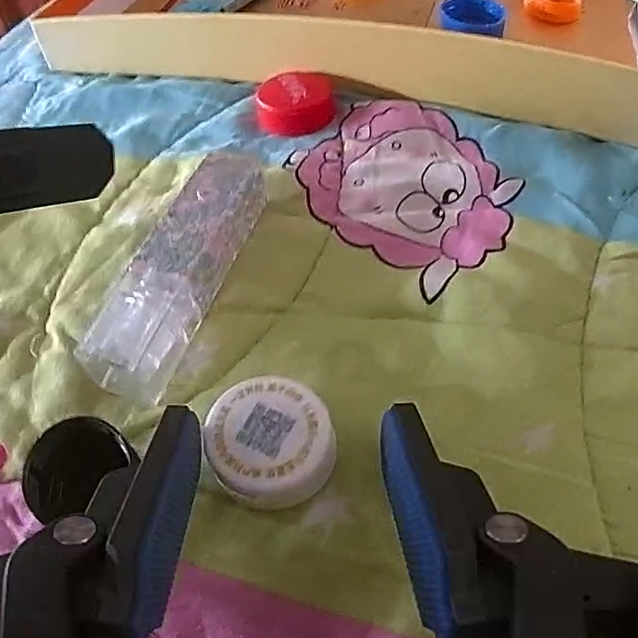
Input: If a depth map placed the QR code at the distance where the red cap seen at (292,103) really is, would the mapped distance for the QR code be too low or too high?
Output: Too high.
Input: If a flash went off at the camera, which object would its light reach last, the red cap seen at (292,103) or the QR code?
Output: The red cap.
